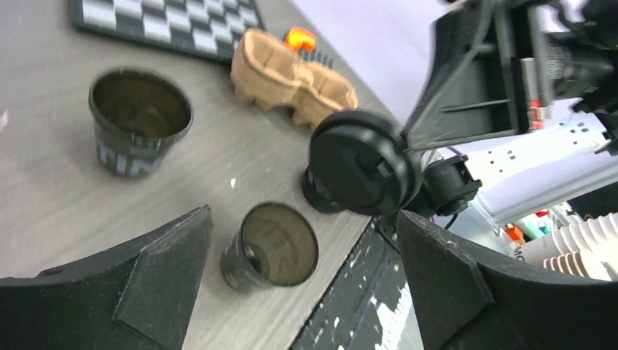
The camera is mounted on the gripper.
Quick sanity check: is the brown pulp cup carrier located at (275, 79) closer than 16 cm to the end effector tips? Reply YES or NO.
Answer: NO.
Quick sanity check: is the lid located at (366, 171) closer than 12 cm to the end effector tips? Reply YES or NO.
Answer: YES.
